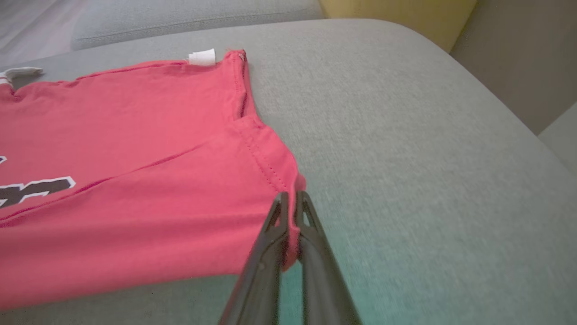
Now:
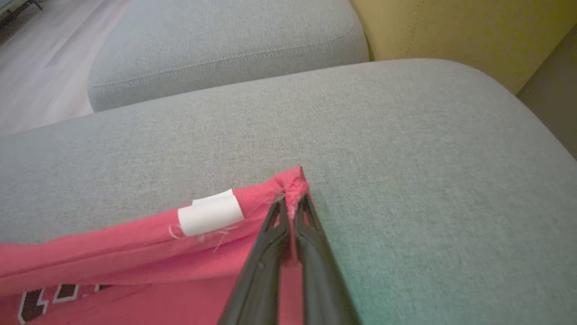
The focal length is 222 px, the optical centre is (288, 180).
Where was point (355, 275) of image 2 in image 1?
[323, 104]
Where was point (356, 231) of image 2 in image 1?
[322, 85]
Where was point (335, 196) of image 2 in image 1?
[306, 71]
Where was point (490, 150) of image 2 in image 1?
[408, 55]
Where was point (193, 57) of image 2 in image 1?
[179, 15]
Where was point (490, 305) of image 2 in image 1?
[409, 115]
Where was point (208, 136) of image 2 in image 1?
[205, 46]
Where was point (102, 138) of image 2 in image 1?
[107, 52]
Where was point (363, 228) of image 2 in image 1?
[327, 84]
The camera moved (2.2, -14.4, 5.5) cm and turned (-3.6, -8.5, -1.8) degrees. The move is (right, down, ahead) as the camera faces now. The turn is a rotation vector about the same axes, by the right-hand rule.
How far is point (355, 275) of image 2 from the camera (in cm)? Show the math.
Match in image 1: (323, 104)
Lens distortion: small
With the camera's turn undone = (323, 104) rotated by (3.6, 8.5, 1.8) degrees = (362, 87)
Disparity in y = 87 − 275 = -188 px
Pixels from centre = 87 − 180 = -93 px
Depth = (focal length × move down − pixels from centre × move ahead) ÷ disparity = (222 × (-14.4) − (-93) × 5.5) ÷ (-188) = (-3196.8 − (-511.5)) ÷ (-188) = -2685.3 ÷ (-188) = 14.3 cm
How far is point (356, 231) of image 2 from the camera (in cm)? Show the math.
Match in image 1: (322, 85)
Lens distortion: small
With the camera's turn undone = (322, 85) rotated by (3.6, 8.5, 1.8) degrees = (362, 66)
Disparity in y = 66 − 231 = -165 px
Pixels from centre = 66 − 180 = -114 px
Depth = (focal length × move down − pixels from centre × move ahead) ÷ disparity = (222 × (-14.4) − (-114) × 5.5) ÷ (-165) = (-3196.8 − (-627)) ÷ (-165) = -2569.8 ÷ (-165) = 15.6 cm
